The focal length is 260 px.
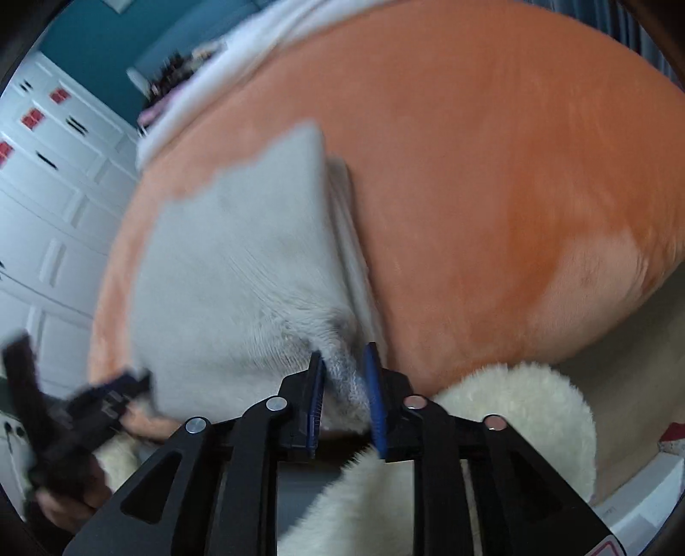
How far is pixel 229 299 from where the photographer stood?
148 mm

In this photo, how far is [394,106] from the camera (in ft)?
0.791

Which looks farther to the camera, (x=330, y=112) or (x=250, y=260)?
(x=330, y=112)

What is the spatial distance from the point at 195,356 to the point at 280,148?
0.166m

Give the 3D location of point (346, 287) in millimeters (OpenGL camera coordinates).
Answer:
(2, 0, -139)

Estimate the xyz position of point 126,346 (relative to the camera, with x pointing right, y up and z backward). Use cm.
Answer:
(-36.6, -9.8, -32.8)

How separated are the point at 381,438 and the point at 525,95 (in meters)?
0.316

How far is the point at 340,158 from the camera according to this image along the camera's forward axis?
23.6cm

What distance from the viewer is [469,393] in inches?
4.74

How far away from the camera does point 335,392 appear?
115 mm

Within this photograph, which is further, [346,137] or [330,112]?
[330,112]

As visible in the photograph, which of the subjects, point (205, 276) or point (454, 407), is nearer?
point (454, 407)

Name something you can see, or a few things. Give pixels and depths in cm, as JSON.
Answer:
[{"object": "garment", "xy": [231, 273], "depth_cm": 15.5}]

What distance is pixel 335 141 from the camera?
0.846ft

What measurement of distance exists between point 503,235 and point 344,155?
17.2cm

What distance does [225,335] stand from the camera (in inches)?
5.50

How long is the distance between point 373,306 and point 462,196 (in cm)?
10.0

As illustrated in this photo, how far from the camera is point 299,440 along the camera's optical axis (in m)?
0.067
